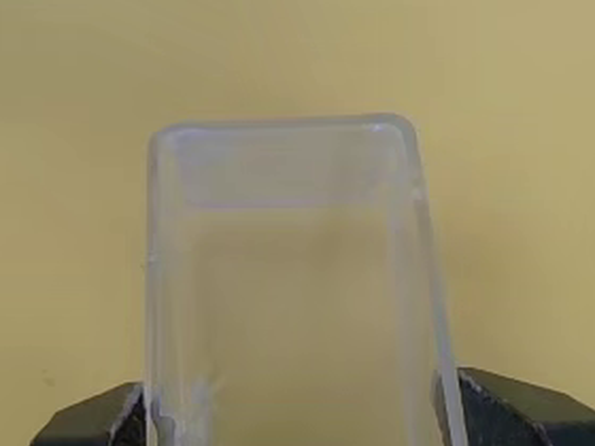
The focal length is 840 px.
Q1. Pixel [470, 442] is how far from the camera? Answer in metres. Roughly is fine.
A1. 0.09 m

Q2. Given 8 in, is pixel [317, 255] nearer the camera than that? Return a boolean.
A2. true

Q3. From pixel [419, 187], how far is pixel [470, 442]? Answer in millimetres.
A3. 45 mm

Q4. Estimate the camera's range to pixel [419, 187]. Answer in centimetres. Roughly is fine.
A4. 12 cm

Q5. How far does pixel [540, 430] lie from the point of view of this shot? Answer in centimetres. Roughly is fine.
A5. 7 cm

